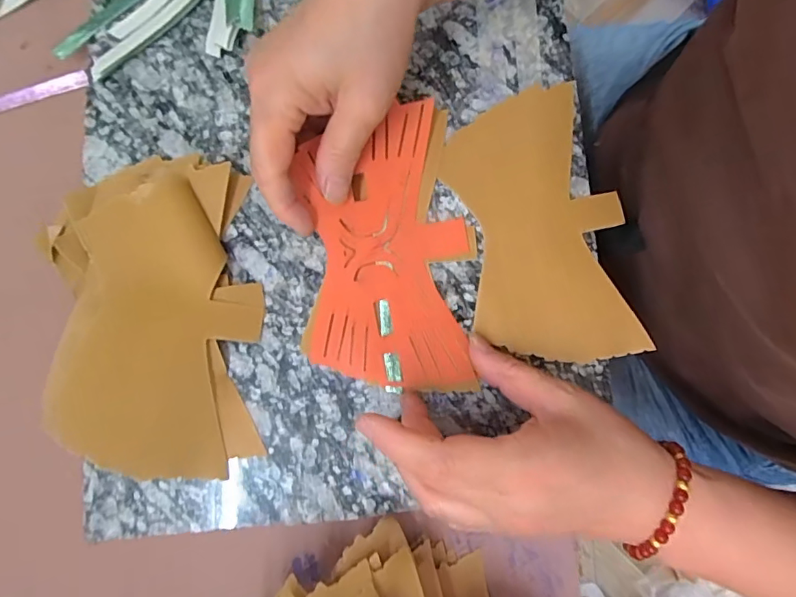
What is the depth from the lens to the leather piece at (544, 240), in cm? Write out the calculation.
Edge pixels: (522, 91), (589, 363)
Physical span across the line of sight ≈ 16.6 cm
Span in pixels = √((589 − 522)² + (363 − 91)²) = 280 px
Focal length ≈ 490 px
Depth = focal length × physical span ÷ span in pixels = 490 × 16.6 ÷ 280 = 29.1 cm
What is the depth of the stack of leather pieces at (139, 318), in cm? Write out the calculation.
Edge pixels: (153, 158), (153, 479)
Physical span across the line of sight ≈ 17.4 cm
Span in pixels = 479 − 158 = 321 px
Depth = focal length × physical span ÷ span in pixels = 490 × 17.4 ÷ 321 = 26.6 cm
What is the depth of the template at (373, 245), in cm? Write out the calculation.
Edge pixels: (395, 104), (413, 389)
Physical span across the line of sight ≈ 16.3 cm
Span in pixels = √((413 − 395)² + (389 − 104)²) = 286 px
Depth = focal length × physical span ÷ span in pixels = 490 × 16.3 ÷ 286 = 27.9 cm
